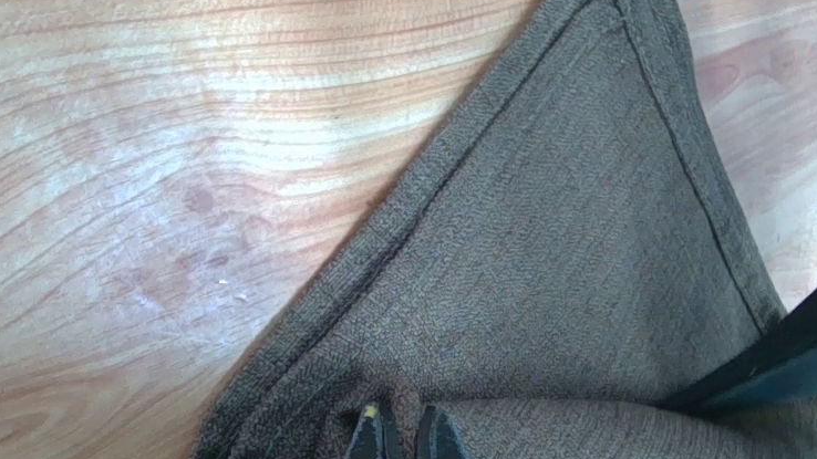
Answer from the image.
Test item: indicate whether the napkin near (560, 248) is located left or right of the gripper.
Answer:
Right
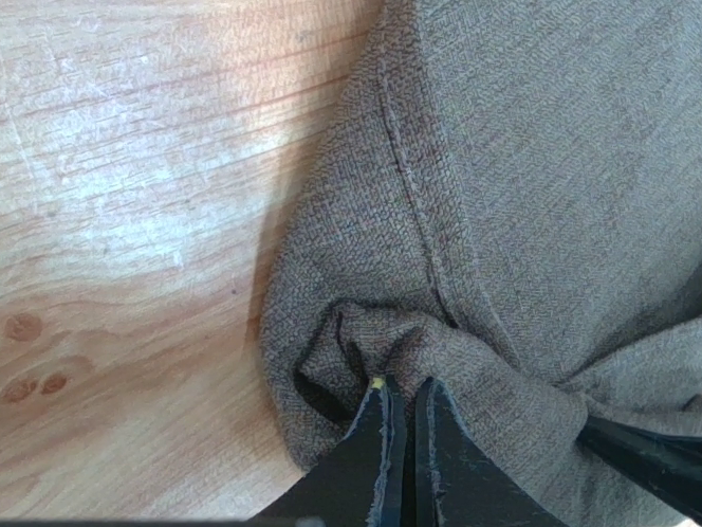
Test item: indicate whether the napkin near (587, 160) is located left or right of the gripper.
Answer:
Right
